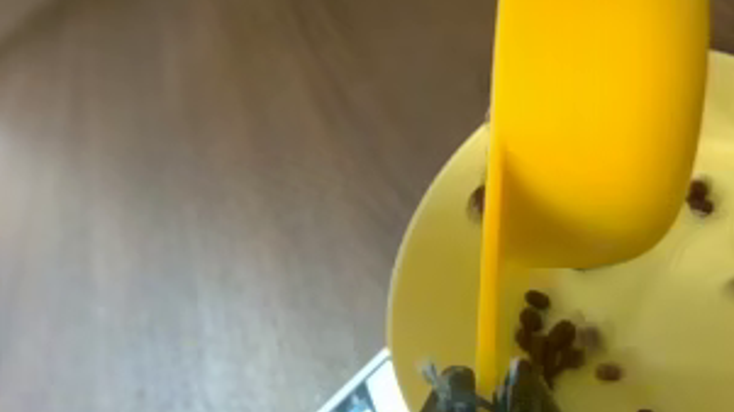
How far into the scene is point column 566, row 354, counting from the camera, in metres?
0.220 metres
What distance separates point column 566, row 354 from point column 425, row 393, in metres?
0.045 metres
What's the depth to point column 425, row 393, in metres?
0.202 metres
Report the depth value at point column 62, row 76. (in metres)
0.747 metres
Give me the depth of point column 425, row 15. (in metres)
0.446 metres
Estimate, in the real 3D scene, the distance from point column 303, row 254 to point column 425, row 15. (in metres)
0.153 metres
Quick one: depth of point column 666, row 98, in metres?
0.101 metres
